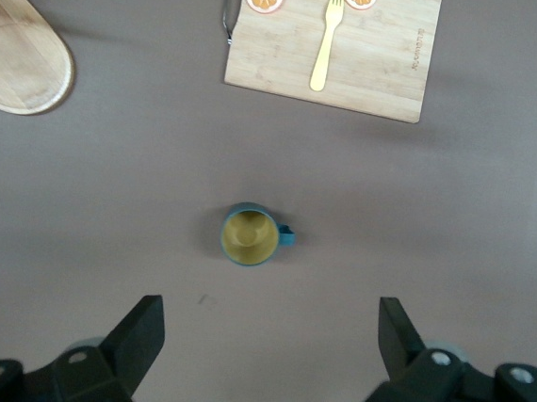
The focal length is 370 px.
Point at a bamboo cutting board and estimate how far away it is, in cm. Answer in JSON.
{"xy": [366, 54], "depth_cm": 59.6}
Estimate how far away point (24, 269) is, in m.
0.552
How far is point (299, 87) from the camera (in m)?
0.583
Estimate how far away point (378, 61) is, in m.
0.601
